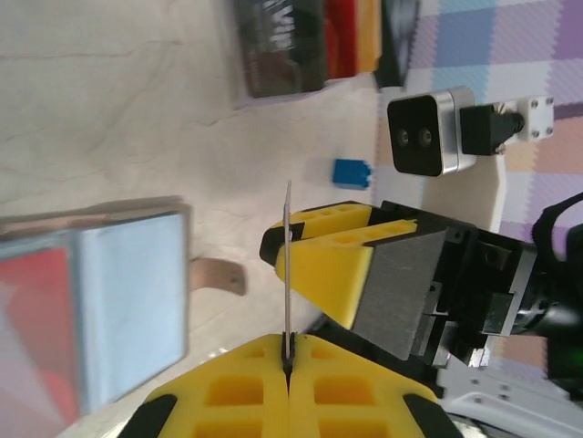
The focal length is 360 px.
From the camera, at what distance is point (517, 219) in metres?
0.62

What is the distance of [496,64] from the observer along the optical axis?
1.942ft

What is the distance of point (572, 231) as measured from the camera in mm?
193

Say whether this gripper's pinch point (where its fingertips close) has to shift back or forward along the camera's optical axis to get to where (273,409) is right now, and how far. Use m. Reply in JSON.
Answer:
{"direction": "back", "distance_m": 0.036}

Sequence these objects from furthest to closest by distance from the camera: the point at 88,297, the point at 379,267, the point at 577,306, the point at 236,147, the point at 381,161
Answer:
the point at 381,161 → the point at 236,147 → the point at 577,306 → the point at 88,297 → the point at 379,267

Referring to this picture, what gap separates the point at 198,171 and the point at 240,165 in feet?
0.16

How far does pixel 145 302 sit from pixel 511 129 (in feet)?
0.67

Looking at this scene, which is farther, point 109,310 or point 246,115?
point 246,115

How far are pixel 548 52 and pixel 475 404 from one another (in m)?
0.54

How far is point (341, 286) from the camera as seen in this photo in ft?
0.46

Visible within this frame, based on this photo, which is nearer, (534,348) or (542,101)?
(542,101)

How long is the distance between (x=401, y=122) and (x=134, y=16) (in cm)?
14.8

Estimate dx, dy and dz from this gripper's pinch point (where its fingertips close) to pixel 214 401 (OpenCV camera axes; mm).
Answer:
(-15, 0, -25)

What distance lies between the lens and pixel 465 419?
372 mm

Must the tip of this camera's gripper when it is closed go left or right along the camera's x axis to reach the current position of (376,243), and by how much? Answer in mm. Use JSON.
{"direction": "right", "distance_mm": 35}

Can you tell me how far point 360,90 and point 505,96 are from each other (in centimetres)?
27.1

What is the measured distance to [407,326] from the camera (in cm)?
15.2

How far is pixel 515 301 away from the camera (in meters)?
0.15

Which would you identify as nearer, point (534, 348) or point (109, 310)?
point (109, 310)

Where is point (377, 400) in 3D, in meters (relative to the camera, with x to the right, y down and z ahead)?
(0.016, 0.031, 0.062)

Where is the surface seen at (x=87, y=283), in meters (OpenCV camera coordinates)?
(-0.093, 0.030, 0.166)

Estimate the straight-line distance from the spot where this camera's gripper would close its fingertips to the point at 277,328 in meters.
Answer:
0.29

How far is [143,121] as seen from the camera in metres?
0.19

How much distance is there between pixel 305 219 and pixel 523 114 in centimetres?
11.2

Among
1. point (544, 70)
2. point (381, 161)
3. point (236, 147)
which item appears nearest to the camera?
point (236, 147)

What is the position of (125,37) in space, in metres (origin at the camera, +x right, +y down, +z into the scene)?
(-0.081, -0.091, 0.177)

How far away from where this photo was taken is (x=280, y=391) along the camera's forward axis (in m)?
0.06
